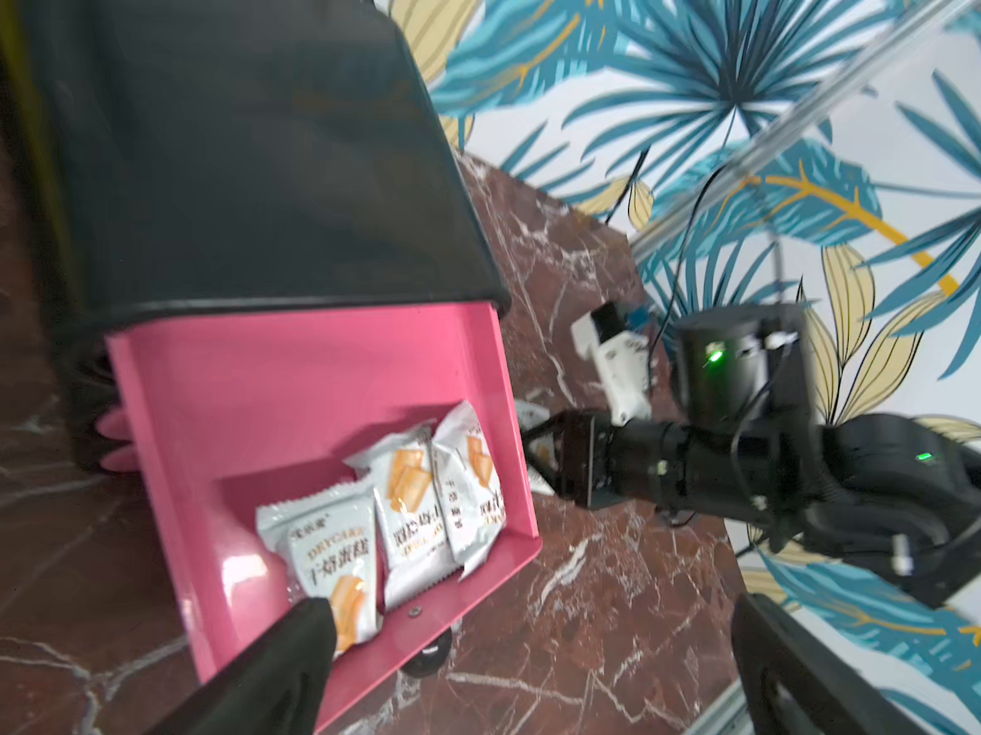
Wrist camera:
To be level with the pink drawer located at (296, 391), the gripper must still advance 0.115 m.
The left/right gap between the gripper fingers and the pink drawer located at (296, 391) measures 0.113 m to the left.
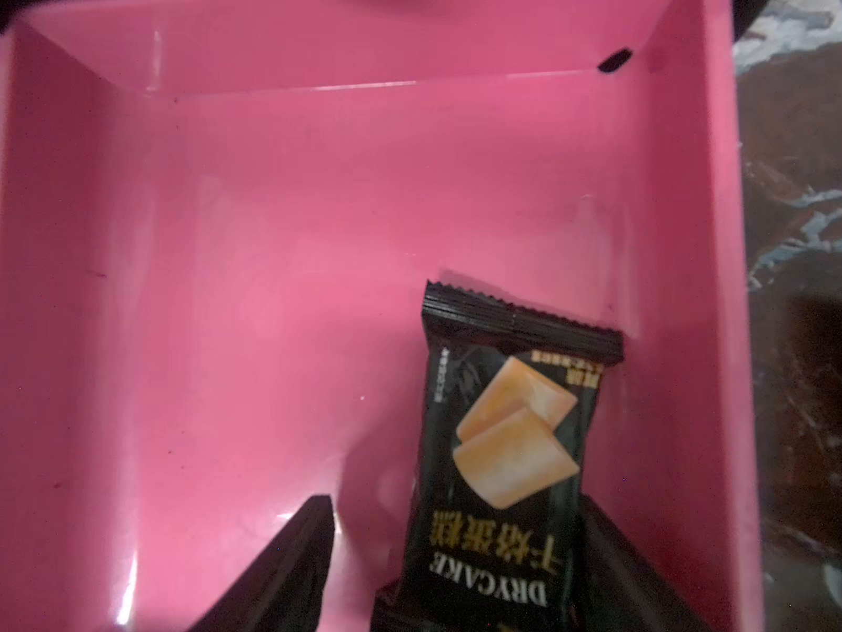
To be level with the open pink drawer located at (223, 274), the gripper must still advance 0.042 m.
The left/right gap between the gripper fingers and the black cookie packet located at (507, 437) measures 0.014 m to the right.
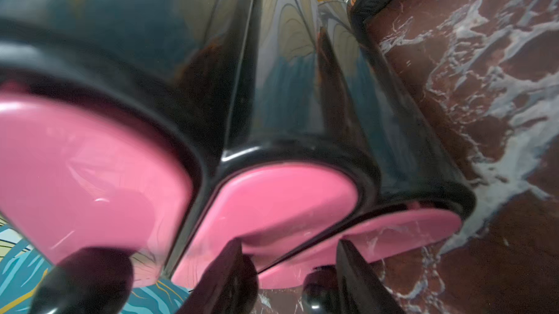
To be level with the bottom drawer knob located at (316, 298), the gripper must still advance 0.005 m.
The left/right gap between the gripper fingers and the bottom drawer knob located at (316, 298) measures 0.016 m to the right.
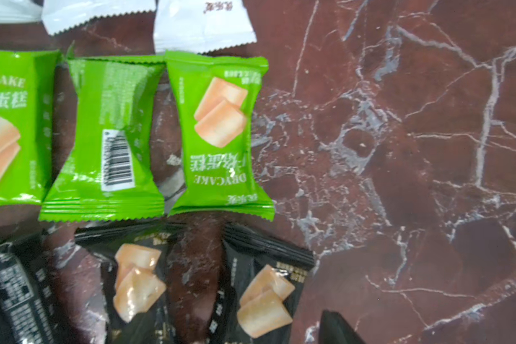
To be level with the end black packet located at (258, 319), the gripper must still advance 0.033 m.
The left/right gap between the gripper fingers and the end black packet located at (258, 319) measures 0.011 m to the right.
